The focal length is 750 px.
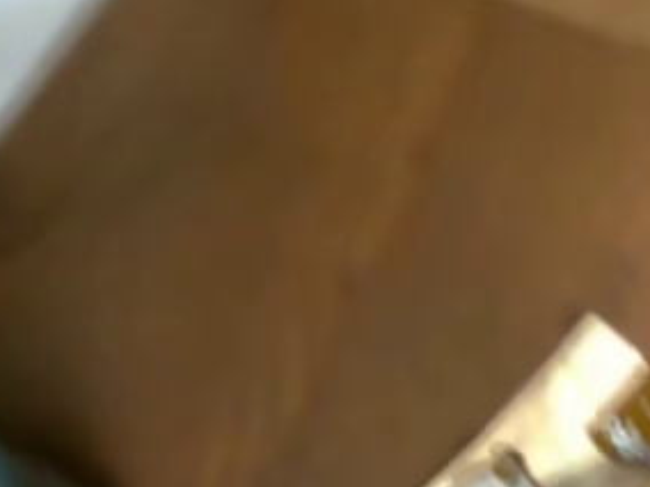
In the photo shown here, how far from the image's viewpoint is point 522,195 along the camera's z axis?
560 millimetres

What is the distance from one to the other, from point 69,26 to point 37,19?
1.64 inches

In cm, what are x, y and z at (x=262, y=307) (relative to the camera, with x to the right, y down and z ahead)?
(-4.7, 4.7, 55.9)

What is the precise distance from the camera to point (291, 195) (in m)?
0.586

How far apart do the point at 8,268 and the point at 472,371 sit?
0.371 meters

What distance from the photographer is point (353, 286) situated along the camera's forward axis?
21.82 inches

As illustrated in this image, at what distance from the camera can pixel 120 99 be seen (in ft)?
2.093

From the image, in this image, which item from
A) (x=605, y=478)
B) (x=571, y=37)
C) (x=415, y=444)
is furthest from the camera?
(x=571, y=37)

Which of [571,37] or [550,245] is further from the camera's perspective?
[571,37]

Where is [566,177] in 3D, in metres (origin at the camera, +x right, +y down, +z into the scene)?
(0.183, -0.051, 0.560)

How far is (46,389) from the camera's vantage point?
56.0 cm

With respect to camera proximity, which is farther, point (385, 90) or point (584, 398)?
point (385, 90)

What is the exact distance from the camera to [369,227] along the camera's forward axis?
1.863 feet

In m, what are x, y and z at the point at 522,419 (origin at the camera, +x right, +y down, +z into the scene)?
(0.133, 0.117, 0.502)

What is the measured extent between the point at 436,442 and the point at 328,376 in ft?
0.285

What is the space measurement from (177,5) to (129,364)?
0.324 metres

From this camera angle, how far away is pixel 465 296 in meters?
0.540

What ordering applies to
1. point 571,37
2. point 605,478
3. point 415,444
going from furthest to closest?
point 571,37 > point 415,444 > point 605,478

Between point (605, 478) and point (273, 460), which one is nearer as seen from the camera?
point (605, 478)

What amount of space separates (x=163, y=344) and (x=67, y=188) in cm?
16.2

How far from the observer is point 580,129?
1.874 ft

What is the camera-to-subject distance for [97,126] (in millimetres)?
632

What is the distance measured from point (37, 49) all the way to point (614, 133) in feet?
1.612
